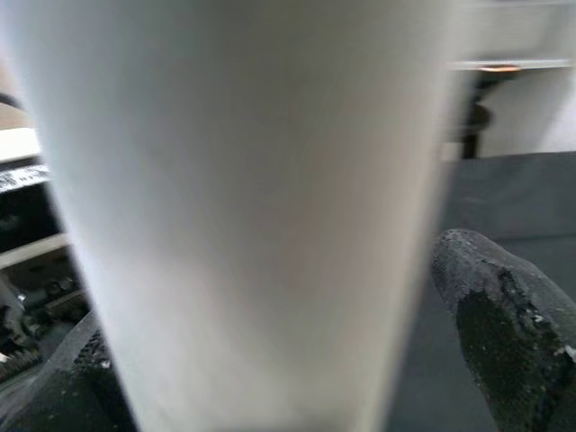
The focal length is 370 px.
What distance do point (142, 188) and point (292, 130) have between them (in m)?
0.019

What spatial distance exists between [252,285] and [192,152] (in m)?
0.023

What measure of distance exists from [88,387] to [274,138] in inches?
2.10

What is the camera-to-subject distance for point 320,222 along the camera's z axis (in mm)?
50

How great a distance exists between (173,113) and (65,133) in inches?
0.47

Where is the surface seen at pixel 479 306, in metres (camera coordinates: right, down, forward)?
(0.038, 0.019, 0.072)

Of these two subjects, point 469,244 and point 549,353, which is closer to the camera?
point 549,353

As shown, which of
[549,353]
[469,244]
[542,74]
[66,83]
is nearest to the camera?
[66,83]

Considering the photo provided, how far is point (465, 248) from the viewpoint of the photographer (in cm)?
8.3

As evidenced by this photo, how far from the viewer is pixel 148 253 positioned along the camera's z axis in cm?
4.8

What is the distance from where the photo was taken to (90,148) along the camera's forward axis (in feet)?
0.126

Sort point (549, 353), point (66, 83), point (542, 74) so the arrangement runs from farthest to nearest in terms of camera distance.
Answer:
1. point (542, 74)
2. point (549, 353)
3. point (66, 83)

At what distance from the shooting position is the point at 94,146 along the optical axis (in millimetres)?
38

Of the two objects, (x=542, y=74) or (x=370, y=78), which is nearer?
(x=370, y=78)

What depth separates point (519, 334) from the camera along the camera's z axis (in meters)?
0.063

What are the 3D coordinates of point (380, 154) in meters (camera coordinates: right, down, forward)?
(0.012, -0.008, 0.049)

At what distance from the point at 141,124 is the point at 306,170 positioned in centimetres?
2.0

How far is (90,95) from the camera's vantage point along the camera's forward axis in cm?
3.6

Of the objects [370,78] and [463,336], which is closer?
[370,78]

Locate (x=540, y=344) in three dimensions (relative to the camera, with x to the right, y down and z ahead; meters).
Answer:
(0.041, 0.022, 0.060)

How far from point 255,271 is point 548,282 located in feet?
0.201

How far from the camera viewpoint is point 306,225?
50mm

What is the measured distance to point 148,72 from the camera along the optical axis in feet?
0.118
